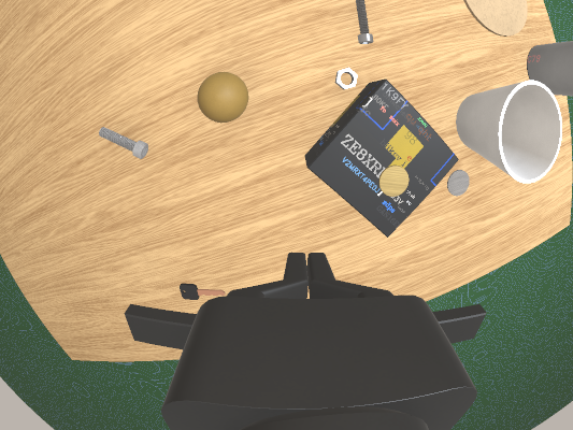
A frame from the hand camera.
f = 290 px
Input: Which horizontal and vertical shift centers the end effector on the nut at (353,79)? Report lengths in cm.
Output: Right by 4.5 centimetres, up by 8.6 centimetres
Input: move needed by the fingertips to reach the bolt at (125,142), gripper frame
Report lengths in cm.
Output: Left by 15.5 centimetres, up by 3.7 centimetres, forward by 12.5 centimetres
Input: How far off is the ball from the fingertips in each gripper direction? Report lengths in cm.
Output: Left by 5.4 centimetres, up by 7.1 centimetres, forward by 9.6 centimetres
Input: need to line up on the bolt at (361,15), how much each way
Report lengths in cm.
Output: Right by 5.2 centimetres, up by 14.1 centimetres
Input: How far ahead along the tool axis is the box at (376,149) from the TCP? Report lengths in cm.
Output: 8.5 centimetres
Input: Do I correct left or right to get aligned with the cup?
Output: Right
